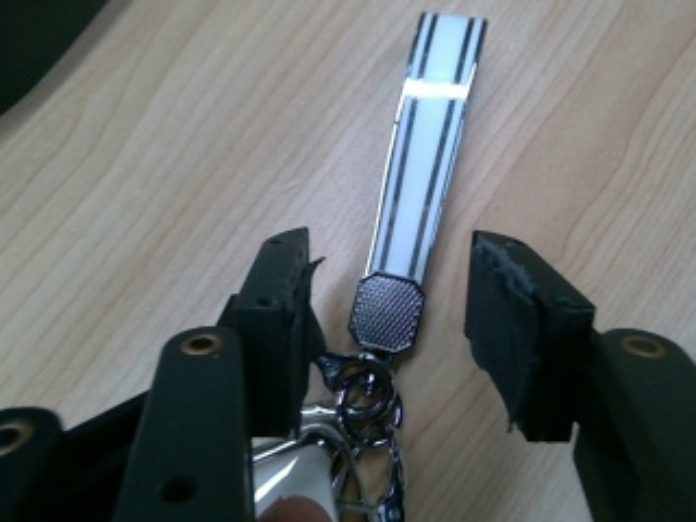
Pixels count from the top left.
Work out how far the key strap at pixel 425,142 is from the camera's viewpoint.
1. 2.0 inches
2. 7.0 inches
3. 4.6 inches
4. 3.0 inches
3.
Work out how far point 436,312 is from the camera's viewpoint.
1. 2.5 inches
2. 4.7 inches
2.
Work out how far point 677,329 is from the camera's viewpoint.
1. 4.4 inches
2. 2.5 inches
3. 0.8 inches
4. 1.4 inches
1.
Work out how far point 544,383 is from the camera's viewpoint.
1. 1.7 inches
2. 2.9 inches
2.
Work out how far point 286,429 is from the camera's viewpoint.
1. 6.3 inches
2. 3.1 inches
2.
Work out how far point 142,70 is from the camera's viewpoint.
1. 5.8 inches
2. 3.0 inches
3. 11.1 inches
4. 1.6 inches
1.
